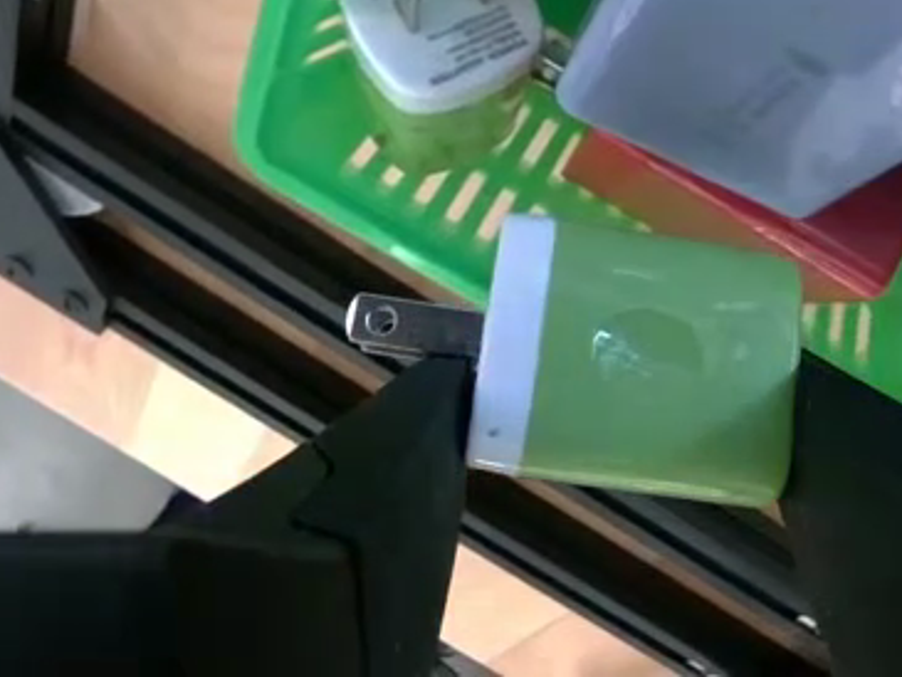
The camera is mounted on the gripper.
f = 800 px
(1) Looking from the camera, where would a wedge on the pale green plug block at (436,35) stop it from drifting sideways into the light green block at (638,376), right or left?
Solution: right
(2) Viewed from the camera, which direction does the pale green plug block at (436,35) move if it trades places with the light green block at (638,376): left or right?
Solution: right
(3) With a gradient filter shading the upper part of the frame, which of the pale green plug block at (436,35) or the light green block at (638,376) receives heavier shading?
Solution: the pale green plug block
(4) Compared with the pale green plug block at (436,35), does the light green block at (638,376) have more room between it and the photo's bottom edge?
Solution: no
